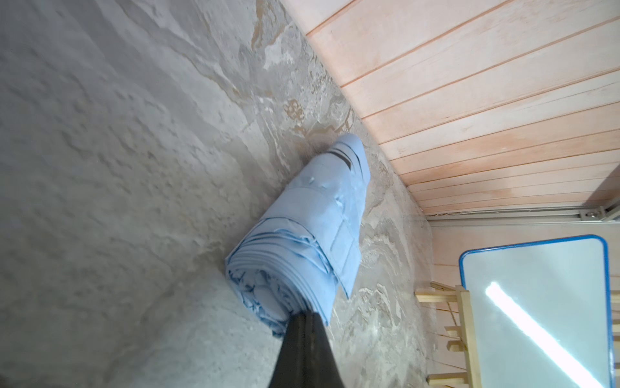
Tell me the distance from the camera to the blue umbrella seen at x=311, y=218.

Approx. 10.9 centimetres.

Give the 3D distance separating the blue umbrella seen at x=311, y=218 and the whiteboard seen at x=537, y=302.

Approx. 49.4 centimetres.

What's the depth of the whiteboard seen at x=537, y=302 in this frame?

Approx. 36.7 centimetres.

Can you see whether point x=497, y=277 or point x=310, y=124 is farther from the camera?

Point x=497, y=277.

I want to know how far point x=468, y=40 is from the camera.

Approx. 21.7 centimetres.

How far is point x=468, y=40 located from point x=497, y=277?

Approx. 36.2 centimetres.

